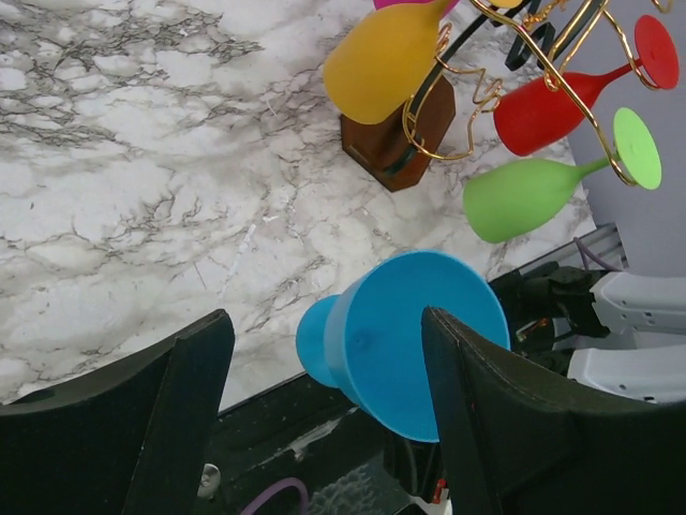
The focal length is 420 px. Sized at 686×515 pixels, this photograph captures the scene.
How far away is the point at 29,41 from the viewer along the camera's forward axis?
0.384 meters

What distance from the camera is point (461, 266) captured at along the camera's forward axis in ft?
0.650

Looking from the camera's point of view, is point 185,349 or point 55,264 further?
point 55,264

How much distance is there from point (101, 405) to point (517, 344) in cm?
65.7

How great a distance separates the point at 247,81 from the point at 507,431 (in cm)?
49.7

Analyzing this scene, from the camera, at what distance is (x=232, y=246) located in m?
0.451

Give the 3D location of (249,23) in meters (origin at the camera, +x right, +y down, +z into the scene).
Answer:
(-0.116, -0.285, 0.494)

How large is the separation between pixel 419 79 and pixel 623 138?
0.179 metres

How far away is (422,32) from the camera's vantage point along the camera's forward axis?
332 mm

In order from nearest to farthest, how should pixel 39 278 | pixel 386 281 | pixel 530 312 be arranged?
pixel 386 281 → pixel 39 278 → pixel 530 312

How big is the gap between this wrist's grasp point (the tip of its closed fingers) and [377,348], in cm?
10.0

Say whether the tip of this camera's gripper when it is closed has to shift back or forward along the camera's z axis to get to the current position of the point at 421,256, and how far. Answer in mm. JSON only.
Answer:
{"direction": "forward", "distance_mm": 49}

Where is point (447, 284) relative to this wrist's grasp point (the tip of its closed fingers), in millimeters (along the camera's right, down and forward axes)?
(58, -8, 61)

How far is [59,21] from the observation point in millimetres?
398

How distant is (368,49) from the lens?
1.147ft

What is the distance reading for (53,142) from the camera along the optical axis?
383 mm

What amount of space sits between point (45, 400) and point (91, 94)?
0.428 meters

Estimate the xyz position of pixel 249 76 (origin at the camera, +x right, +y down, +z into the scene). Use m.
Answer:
(-0.113, -0.216, 0.485)

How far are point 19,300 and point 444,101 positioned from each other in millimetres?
562

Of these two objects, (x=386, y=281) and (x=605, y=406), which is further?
(x=386, y=281)

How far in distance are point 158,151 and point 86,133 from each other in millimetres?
64

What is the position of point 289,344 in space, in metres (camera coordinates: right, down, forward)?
(-0.063, 0.091, 0.468)

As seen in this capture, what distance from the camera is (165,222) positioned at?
42.1 centimetres

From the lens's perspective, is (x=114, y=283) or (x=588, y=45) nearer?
(x=114, y=283)

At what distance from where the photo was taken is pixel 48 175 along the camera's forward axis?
14.87 inches

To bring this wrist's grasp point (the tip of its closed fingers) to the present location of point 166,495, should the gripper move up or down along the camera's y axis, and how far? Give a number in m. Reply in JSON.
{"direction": "down", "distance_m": 0.033}

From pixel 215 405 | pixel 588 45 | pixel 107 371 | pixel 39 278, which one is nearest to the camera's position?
pixel 107 371
